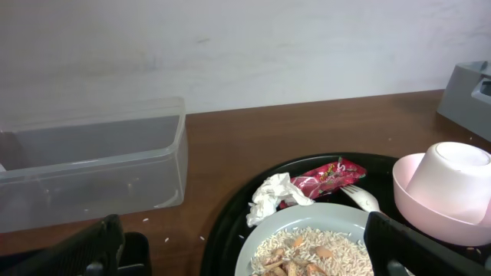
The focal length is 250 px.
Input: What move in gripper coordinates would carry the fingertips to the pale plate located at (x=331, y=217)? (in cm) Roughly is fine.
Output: right 10 cm, down 14 cm and forward 15 cm
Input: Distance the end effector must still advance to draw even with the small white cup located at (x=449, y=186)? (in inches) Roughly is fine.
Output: approx. 5 in
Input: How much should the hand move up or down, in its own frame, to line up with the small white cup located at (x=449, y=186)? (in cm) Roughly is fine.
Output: down 8 cm
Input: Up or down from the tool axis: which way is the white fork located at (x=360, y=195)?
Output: down
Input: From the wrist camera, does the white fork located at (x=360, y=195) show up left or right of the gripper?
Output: right
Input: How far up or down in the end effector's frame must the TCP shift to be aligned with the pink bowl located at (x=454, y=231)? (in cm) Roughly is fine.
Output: down 12 cm
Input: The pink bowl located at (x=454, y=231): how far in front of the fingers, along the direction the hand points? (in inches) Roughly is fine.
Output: approx. 4 in
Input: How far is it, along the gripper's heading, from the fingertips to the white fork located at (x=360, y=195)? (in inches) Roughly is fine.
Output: approx. 7 in
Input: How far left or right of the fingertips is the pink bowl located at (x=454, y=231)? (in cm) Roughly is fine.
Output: right 20 cm
